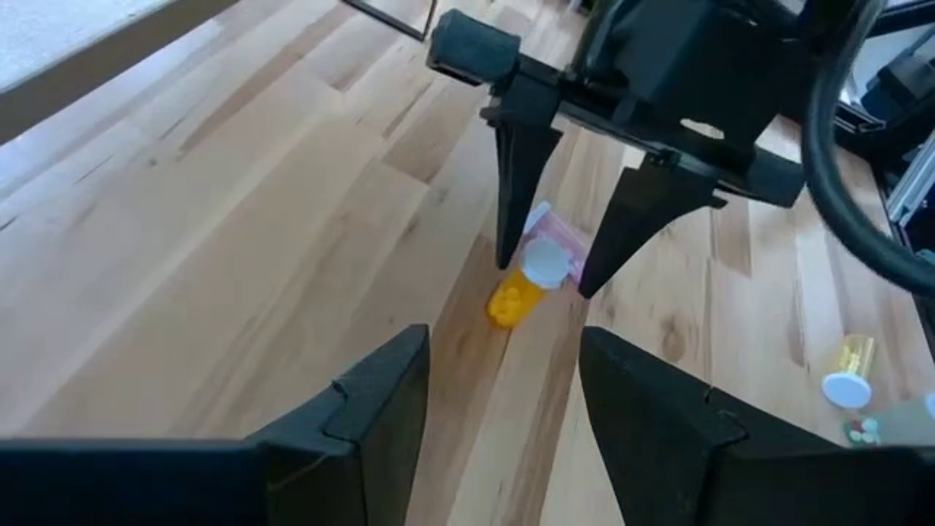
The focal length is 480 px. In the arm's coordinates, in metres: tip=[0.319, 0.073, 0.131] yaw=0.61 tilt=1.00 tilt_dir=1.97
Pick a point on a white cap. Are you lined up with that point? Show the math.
White cap: pixel (845, 387)
Spot straight below the gripper: (397, 479)
Error right in the picture ≈ 0.314 m
Error up in the picture ≈ 0.076 m
Picture right, in the arm's axes = (cos(yaw), sin(yaw)) = (cos(0.61), sin(0.61)) = (0.820, 0.573)
Picture up, in the arm's axes = (-sin(yaw), cos(yaw)) = (-0.573, 0.820)
Move = error right × picture right + error up × picture up = 0.314 × (0.820, 0.573) + 0.076 × (-0.573, 0.820) = (0.214, 0.242) m
Target = tip + move = (0.319, 0.073) + (0.214, 0.242) = (0.533, 0.315) m
Distance to move = √(0.214² + 0.242²) = 0.323 m
Lined up (within 0.02 m)? 0.323 ≥ 0.02, so no
